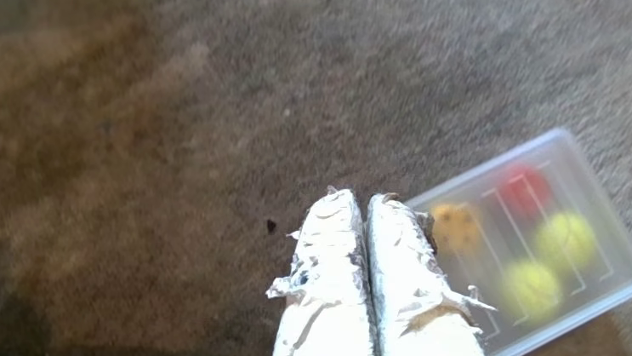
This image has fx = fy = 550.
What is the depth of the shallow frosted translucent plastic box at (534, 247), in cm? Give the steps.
Actual size ≈ 18.2 cm
Edge pixels: (490, 160), (575, 326)
Size in the image = √((575 − 490)² + (326 − 160)²) = 186 px
Depth = focal length × actual size / size in the image = 550 × 18.2 / 186 = 53.8 cm
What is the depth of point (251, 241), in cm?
61.9
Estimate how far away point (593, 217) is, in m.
0.56
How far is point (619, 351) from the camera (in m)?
0.61
